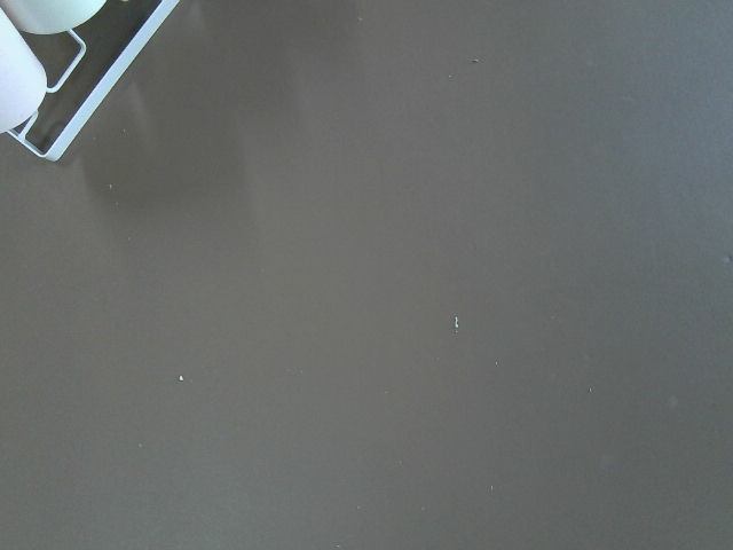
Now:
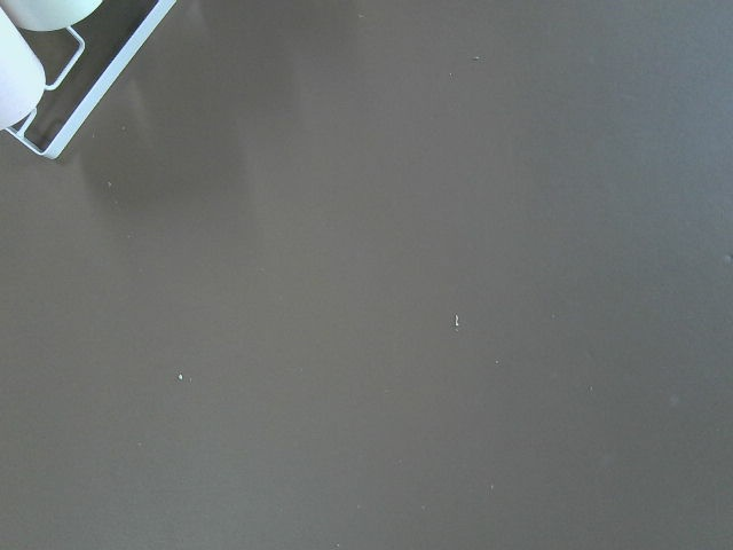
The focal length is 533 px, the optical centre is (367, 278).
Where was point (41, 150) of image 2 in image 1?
[43, 152]
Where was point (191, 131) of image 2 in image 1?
[192, 133]
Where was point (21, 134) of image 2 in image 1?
[22, 137]
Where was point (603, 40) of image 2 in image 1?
[601, 43]
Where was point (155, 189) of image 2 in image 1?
[155, 191]
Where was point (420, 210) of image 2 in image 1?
[420, 212]
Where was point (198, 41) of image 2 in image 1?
[199, 44]
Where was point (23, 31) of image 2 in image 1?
[24, 34]
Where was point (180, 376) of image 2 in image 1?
[180, 377]
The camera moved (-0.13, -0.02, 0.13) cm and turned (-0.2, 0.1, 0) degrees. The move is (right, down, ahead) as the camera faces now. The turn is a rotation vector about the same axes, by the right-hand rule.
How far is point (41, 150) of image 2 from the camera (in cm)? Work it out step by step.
Match in image 1: (43, 152)
Lens distortion: small
With the camera's turn undone = (43, 152) rotated by (0.2, -0.1, 0) degrees = (41, 150)
Disparity in x = 41 − 41 = 0 px, too small to triangulate
Depth by eye ≈ 39.4 cm
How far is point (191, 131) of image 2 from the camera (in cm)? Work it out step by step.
Match in image 1: (192, 133)
Lens distortion: small
With the camera's turn undone = (192, 133) rotated by (0.2, -0.1, 0) degrees = (191, 131)
Disparity in x = 191 − 191 = 0 px, too small to triangulate
Depth by eye ≈ 39.6 cm
